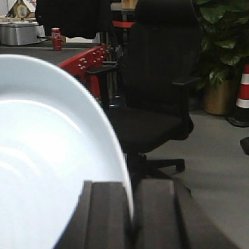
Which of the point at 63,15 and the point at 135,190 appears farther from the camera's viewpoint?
the point at 63,15

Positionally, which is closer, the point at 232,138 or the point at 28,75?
the point at 28,75

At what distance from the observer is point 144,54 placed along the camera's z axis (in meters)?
2.135

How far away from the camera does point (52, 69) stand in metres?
0.188

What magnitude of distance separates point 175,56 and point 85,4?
26.09 inches

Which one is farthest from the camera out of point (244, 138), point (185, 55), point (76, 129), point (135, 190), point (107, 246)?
point (244, 138)

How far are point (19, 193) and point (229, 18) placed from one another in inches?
108.21

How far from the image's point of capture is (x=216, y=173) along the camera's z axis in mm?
2299

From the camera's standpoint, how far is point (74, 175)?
17.1cm

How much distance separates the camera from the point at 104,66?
216.4 cm

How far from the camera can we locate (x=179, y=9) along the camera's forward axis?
6.544 feet

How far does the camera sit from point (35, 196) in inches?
6.82

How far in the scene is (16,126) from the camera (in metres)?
0.190

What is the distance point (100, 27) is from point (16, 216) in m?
2.226

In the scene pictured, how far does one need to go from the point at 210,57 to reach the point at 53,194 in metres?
2.828

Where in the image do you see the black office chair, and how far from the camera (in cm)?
(156, 77), 209.4 cm

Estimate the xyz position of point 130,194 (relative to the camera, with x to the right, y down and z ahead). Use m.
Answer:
(0.002, 0.020, 0.108)

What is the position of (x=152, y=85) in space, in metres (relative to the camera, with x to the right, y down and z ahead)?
(0.158, -0.224, 2.104)
